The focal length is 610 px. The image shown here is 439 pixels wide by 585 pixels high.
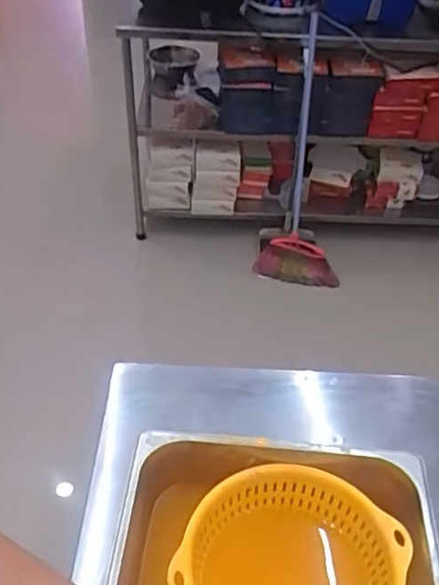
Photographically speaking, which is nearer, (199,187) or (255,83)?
(255,83)

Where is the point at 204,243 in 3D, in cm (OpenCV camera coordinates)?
(-6.5, -20.9, 266.6)

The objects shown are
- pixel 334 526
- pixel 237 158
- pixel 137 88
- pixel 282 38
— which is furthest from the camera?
pixel 137 88

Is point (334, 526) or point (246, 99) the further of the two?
point (246, 99)

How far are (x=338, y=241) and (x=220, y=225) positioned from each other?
52.7 cm

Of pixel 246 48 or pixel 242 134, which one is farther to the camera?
pixel 242 134

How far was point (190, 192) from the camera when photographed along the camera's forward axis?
262.4 cm

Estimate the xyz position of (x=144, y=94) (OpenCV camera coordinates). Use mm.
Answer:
(-331, -867, 2760)

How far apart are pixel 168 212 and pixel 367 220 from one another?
3.062ft

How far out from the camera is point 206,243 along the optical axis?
2653 mm

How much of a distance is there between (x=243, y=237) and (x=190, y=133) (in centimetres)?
46.9

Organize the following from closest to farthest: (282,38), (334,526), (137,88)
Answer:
(334,526)
(282,38)
(137,88)

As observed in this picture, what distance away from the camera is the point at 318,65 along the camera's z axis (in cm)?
245.7

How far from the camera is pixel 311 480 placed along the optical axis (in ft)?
2.239

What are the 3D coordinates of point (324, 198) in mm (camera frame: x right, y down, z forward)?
(477, -422, 2799)

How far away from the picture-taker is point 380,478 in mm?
686

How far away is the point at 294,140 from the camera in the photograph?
2417 mm

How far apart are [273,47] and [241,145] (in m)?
0.439

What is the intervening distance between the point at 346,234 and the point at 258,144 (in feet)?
1.827

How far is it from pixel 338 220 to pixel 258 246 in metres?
0.387

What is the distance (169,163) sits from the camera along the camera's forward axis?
260.3 cm

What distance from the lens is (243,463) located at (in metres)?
0.696

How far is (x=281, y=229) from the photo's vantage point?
8.494 ft
